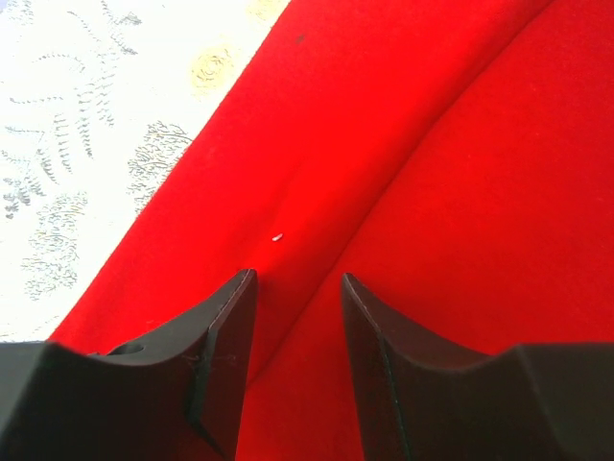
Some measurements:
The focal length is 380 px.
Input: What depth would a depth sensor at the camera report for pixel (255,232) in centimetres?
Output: 17.0
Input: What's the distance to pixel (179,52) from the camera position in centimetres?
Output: 20.5
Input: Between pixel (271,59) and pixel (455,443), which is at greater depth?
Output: pixel (271,59)
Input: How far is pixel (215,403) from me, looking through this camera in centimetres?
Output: 7.9
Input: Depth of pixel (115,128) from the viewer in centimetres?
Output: 21.7
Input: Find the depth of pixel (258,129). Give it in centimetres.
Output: 17.6
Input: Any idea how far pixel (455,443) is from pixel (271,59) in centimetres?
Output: 17.3
